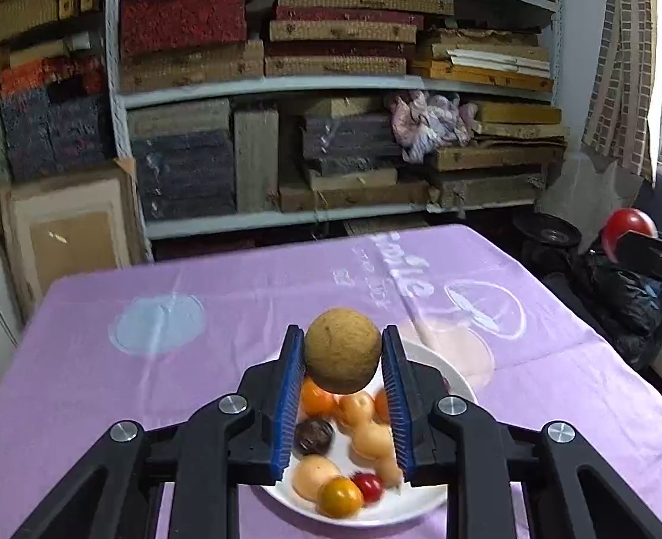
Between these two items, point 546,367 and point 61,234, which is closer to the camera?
point 546,367

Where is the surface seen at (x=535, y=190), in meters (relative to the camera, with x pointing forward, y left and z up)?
(1.500, -0.970, 0.363)

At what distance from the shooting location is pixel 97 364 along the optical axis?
43.9cm

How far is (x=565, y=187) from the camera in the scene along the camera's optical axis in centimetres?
151.6

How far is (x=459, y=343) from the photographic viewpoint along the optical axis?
488mm

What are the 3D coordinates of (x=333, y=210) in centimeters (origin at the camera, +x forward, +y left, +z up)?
(143.4, -1.0, 23.5)

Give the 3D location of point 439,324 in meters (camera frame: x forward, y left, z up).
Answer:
(0.527, -0.162, -0.084)

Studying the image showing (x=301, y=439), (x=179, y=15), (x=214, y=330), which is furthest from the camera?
(x=179, y=15)

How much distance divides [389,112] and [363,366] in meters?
1.451

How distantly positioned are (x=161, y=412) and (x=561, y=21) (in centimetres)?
205.0

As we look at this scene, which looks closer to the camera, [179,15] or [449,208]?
[179,15]

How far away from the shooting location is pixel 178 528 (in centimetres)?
4.5

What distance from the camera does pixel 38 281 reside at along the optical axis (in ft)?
3.685

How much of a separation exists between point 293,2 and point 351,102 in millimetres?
467

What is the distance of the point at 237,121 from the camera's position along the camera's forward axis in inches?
48.78

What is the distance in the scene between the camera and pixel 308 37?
1.072 m

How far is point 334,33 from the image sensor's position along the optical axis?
3.531 feet

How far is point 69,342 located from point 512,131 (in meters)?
1.604

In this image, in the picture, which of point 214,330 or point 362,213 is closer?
point 214,330

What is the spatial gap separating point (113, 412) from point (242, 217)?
3.667 ft

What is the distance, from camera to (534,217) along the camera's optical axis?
1562mm

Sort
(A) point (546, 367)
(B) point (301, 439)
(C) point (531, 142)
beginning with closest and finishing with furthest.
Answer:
(B) point (301, 439), (A) point (546, 367), (C) point (531, 142)

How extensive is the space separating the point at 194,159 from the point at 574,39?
5.845 feet
